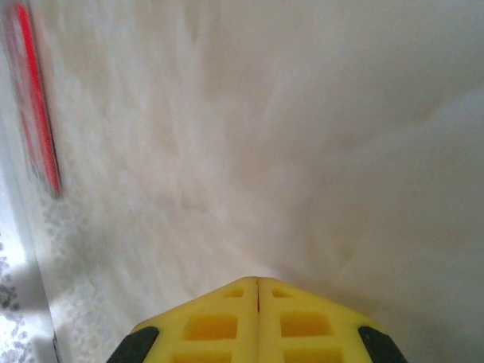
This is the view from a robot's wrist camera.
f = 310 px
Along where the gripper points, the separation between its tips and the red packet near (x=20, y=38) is 20.6cm.
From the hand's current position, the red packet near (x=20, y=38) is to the left.
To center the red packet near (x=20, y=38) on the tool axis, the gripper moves 19.0cm to the left and 6.3cm up.
